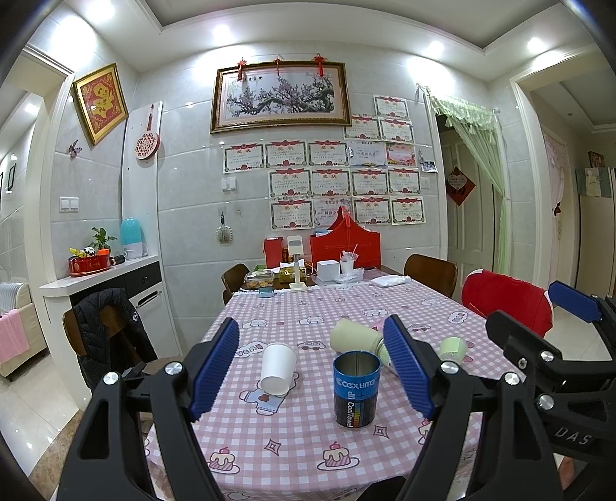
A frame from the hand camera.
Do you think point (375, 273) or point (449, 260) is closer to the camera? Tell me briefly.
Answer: point (375, 273)
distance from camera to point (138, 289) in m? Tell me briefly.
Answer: About 1.17 meters from the camera.
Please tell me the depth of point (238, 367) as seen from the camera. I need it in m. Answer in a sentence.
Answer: It's roughly 0.47 meters from the lens.
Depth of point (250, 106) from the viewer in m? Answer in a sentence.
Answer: It's 1.36 meters away.
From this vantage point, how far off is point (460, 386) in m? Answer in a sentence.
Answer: I'd estimate 0.06 meters.
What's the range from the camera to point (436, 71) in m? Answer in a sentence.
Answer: The depth is 1.43 meters.
